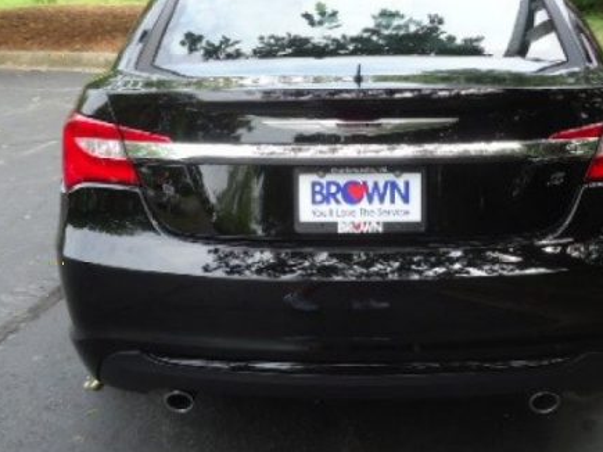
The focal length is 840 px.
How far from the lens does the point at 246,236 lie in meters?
2.23

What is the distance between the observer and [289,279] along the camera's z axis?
7.14 ft

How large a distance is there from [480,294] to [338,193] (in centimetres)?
45

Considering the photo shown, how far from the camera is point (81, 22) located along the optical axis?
13996 mm

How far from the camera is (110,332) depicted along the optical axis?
2336 mm

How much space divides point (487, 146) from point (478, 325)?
0.46 m

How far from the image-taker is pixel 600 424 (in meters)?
2.78

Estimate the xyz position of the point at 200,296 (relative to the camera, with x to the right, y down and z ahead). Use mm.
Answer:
(-265, 183, 2223)

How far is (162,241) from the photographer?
2269mm

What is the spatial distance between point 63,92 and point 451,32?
7.18 m

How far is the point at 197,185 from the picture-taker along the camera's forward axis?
2233mm

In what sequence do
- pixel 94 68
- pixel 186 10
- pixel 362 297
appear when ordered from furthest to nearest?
1. pixel 94 68
2. pixel 186 10
3. pixel 362 297

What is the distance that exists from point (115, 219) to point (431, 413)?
4.16 feet

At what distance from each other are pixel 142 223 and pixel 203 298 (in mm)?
271

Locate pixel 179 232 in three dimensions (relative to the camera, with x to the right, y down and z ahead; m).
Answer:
(-0.33, 0.02, 2.27)

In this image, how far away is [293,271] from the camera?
218 centimetres

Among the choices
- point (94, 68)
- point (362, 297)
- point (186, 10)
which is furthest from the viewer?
point (94, 68)

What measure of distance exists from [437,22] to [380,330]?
106 centimetres

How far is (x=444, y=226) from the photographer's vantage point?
219 cm

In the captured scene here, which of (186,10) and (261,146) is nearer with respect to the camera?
(261,146)

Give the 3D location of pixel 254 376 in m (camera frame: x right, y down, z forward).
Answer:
(-0.13, 0.40, 2.27)

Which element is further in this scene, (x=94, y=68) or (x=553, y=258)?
(x=94, y=68)

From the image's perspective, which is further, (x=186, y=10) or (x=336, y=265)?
(x=186, y=10)
